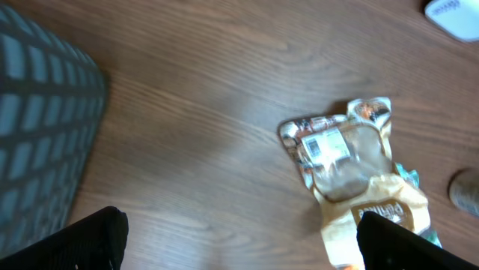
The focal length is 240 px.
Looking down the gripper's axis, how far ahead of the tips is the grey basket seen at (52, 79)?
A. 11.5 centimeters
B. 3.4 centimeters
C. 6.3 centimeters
A.
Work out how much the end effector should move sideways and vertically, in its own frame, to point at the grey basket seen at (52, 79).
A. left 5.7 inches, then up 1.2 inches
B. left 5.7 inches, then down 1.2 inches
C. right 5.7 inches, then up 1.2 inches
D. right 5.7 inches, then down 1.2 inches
A.
